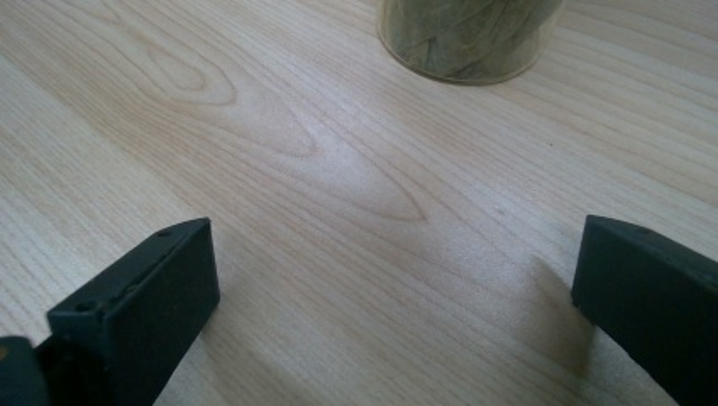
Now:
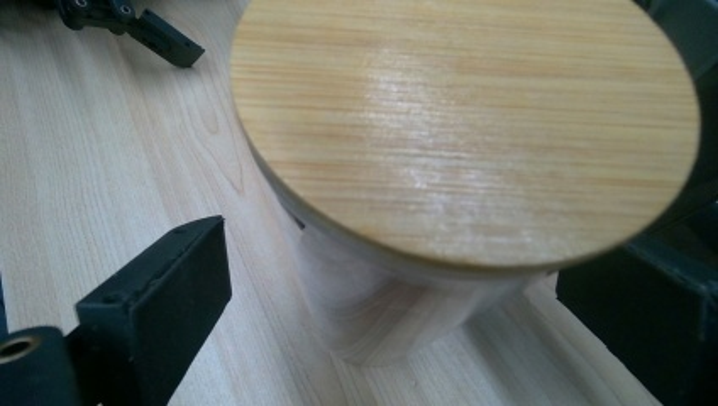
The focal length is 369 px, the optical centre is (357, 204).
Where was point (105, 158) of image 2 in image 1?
out of view
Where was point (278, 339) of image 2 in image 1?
out of view
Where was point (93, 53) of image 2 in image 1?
out of view
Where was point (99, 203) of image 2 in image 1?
out of view
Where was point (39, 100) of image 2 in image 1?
out of view
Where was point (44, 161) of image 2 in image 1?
out of view
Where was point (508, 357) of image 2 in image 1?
out of view
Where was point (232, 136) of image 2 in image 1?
out of view
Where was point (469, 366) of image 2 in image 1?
out of view
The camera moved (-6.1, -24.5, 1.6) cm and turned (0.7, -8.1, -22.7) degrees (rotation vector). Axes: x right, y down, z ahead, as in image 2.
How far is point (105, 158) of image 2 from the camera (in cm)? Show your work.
Match in image 1: out of view, so can't triangulate
Depth ≈ 22.1 cm
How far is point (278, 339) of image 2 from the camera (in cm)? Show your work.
Match in image 1: out of view, so can't triangulate
Depth ≈ 17.9 cm
